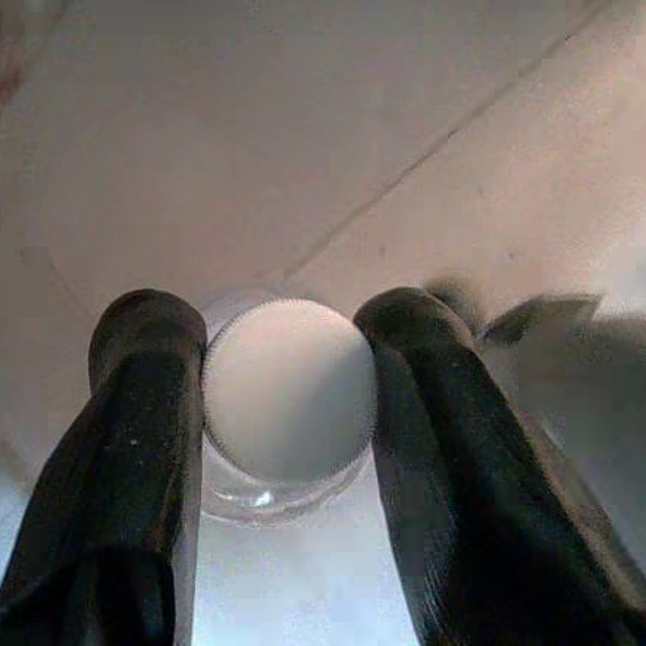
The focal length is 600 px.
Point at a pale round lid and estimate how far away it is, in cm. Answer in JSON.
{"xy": [289, 380], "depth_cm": 8.8}
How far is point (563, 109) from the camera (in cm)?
54.5
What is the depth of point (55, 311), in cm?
69.6
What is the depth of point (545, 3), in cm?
53.3
